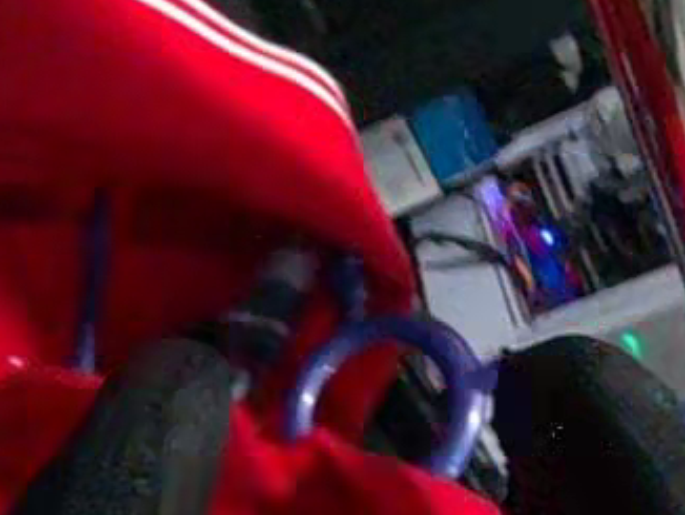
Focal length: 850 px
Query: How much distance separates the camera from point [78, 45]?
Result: 153 mm
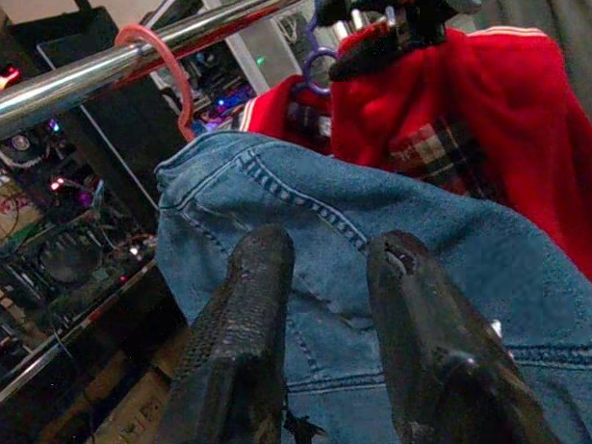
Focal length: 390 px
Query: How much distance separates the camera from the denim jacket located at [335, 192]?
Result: 224 mm
